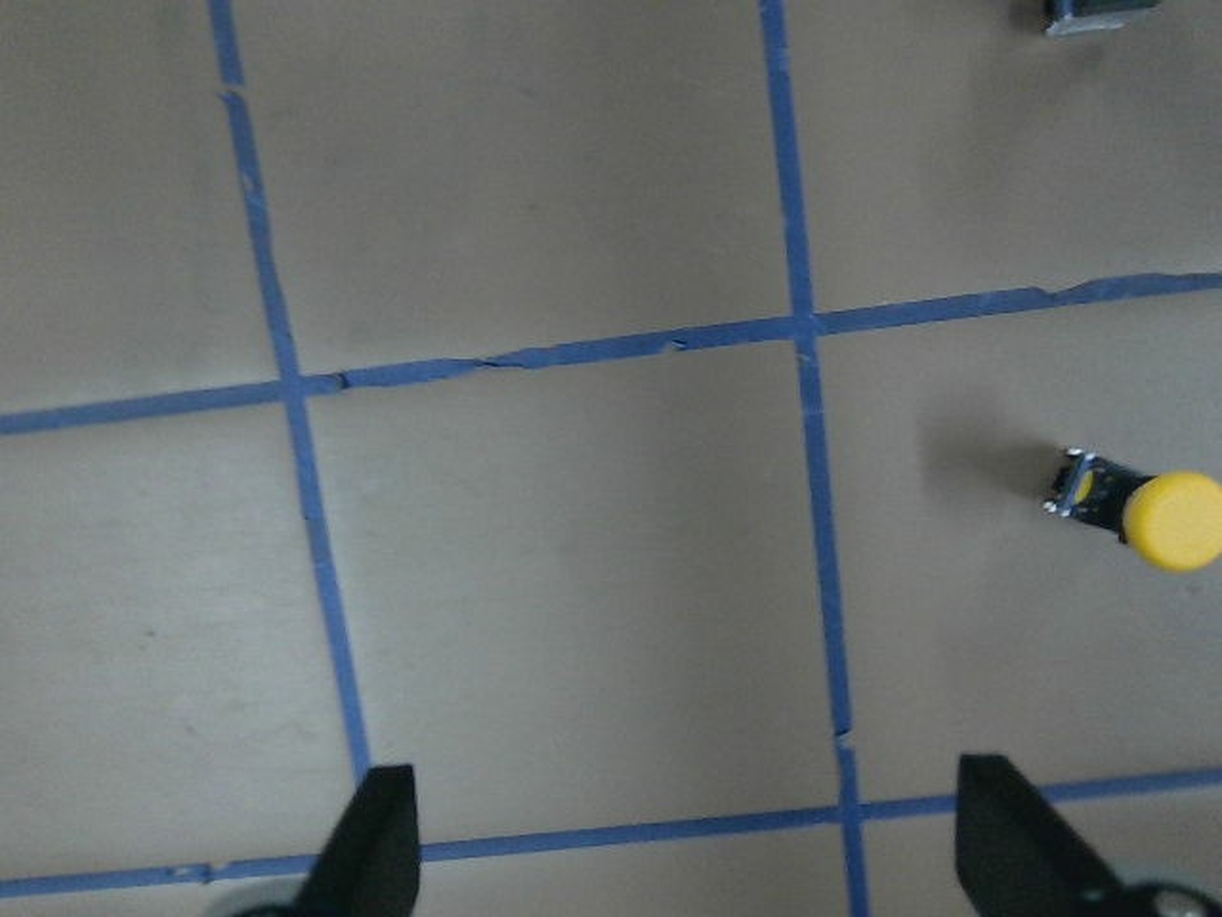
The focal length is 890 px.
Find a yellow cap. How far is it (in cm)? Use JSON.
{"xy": [1173, 514], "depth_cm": 32.9}
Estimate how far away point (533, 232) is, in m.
0.401
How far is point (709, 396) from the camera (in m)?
0.410
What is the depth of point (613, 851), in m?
0.449
